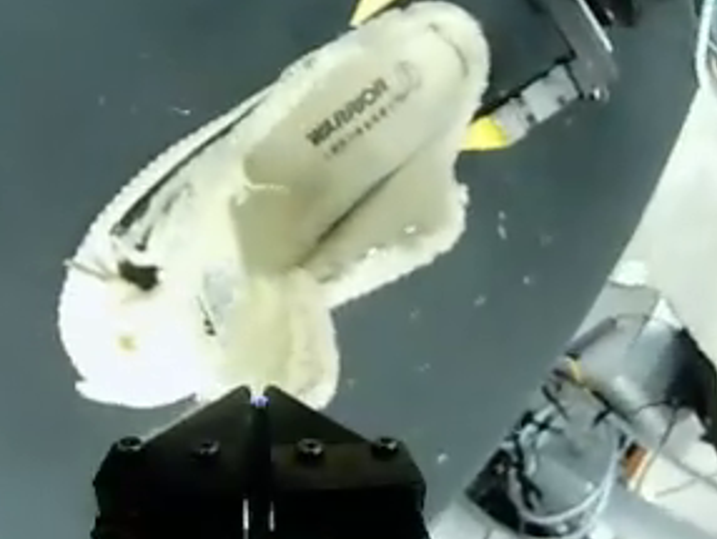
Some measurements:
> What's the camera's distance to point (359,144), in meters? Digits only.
0.264
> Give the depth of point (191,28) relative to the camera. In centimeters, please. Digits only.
25.9
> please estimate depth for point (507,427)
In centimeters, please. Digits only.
35.2
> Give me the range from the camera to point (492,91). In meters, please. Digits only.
0.323
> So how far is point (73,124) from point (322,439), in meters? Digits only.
0.232
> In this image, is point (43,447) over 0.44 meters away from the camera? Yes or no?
No
